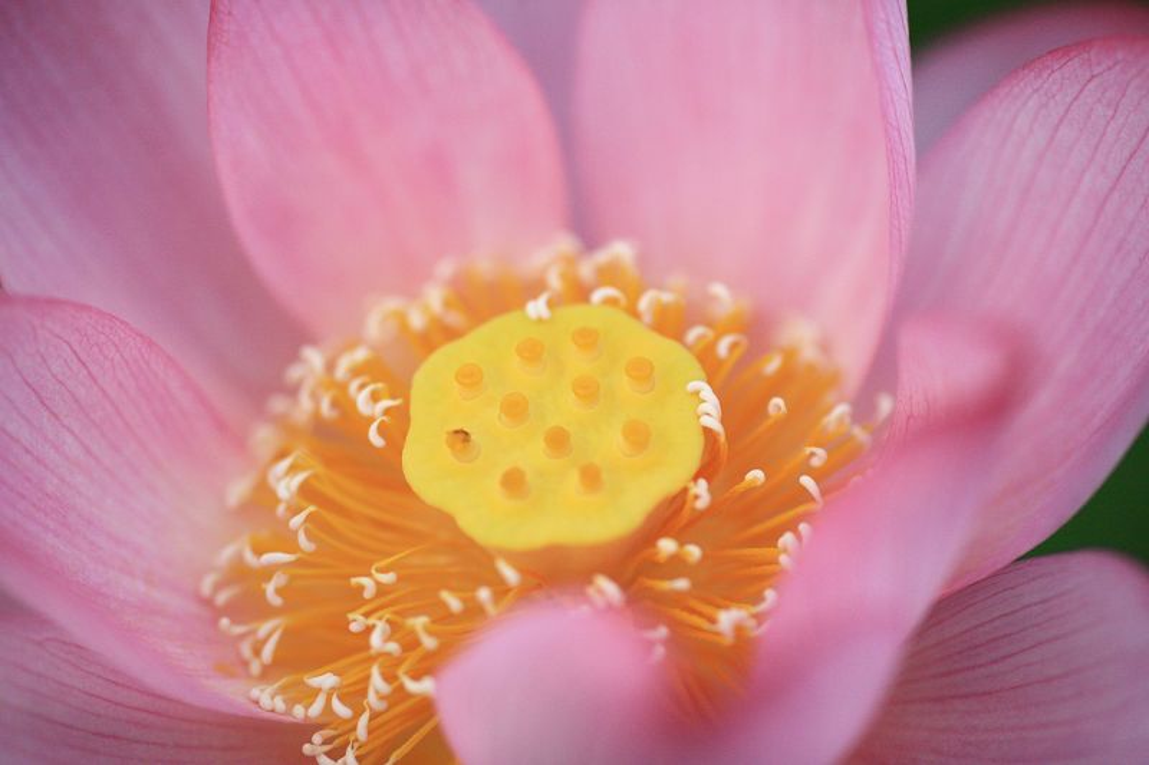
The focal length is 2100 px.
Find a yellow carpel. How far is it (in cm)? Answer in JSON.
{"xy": [563, 411], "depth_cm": 21.2}
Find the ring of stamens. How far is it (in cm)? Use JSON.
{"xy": [431, 583], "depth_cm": 21.0}
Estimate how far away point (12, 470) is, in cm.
18.9
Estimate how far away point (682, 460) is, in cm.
20.5
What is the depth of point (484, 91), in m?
0.229
